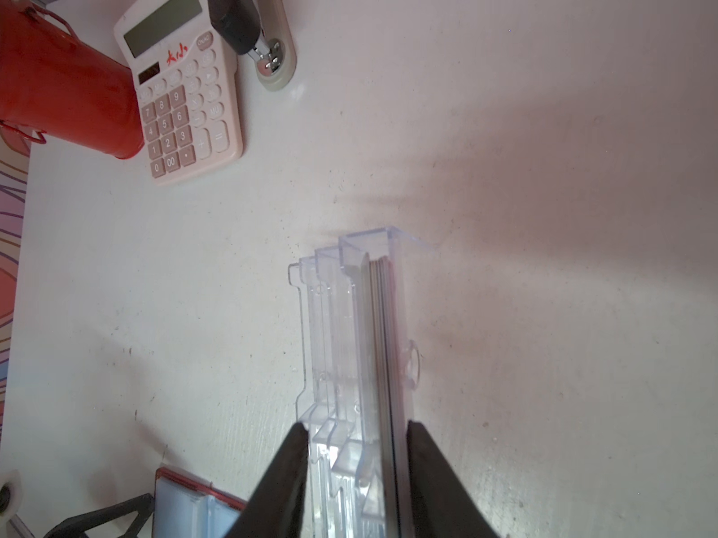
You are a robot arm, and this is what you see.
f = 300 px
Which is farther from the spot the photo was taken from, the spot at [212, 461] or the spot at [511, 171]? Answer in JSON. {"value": "spot at [212, 461]"}
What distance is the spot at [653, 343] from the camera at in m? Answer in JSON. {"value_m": 0.155}
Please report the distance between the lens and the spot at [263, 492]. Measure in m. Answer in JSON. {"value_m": 0.066}
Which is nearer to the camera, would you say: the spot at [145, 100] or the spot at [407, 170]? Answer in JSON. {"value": "spot at [407, 170]"}
